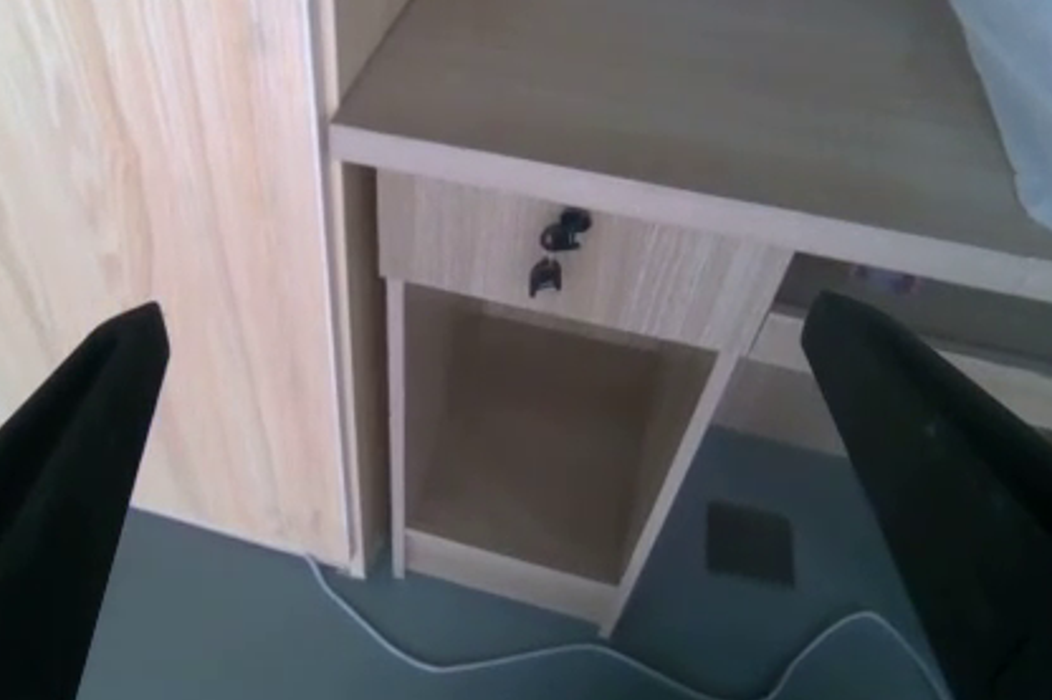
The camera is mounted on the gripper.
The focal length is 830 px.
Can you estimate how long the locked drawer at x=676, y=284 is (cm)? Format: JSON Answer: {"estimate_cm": 28.7}
